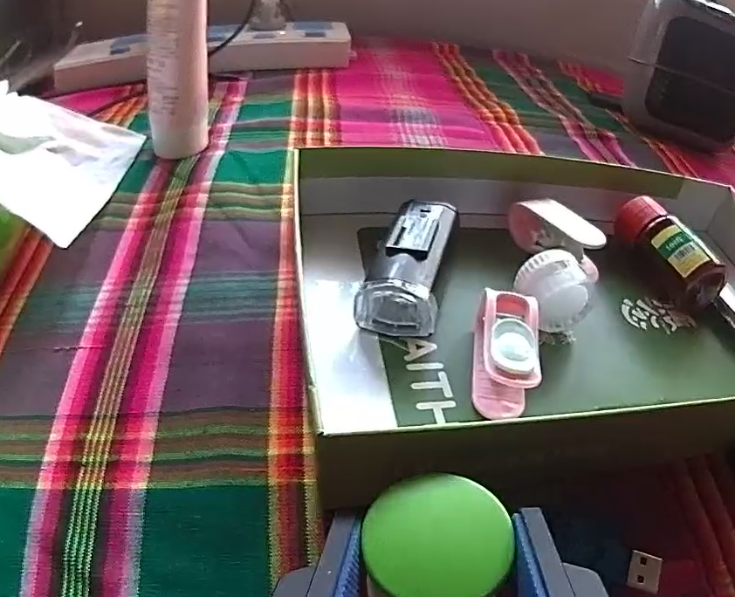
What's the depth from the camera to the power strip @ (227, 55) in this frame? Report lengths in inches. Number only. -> 15.8
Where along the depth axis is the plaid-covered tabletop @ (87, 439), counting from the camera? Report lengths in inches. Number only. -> 6.0
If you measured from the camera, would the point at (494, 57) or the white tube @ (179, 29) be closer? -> white tube @ (179, 29)
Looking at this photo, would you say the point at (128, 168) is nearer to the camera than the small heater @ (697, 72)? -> yes
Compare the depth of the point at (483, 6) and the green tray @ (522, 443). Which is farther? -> point at (483, 6)
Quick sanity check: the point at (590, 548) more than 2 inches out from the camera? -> yes
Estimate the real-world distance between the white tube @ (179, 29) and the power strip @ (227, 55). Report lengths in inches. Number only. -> 6.9
